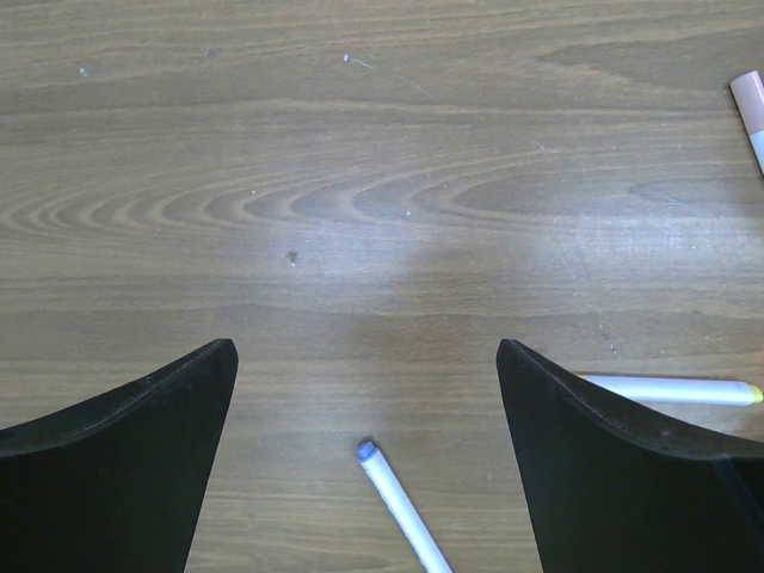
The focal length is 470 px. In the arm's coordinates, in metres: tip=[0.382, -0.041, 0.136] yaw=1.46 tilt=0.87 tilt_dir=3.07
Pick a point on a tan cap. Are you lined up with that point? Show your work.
Tan cap: at (746, 88)
Spot straight below the gripper: (386, 323)
Offset right in the picture: about 0.191 m
Offset up in the picture: about 0.123 m
Picture right, in the arm's axes = (cos(yaw), sin(yaw)) = (cos(1.46), sin(1.46)) = (0.111, 0.994)
Picture up, in the arm's axes = (-sin(yaw), cos(yaw)) = (-0.994, 0.111)
Move = offset right * picture right + offset up * picture up = 0.191 * (0.111, 0.994) + 0.123 * (-0.994, 0.111) = (-0.101, 0.204) m
New position = tip + move = (0.382, -0.041) + (-0.101, 0.204) = (0.281, 0.163) m
Length of the move = sqrt((-0.101)^2 + 0.204^2) = 0.228 m
Lined up (within 0.02 m)? 0.228 >= 0.02, so no
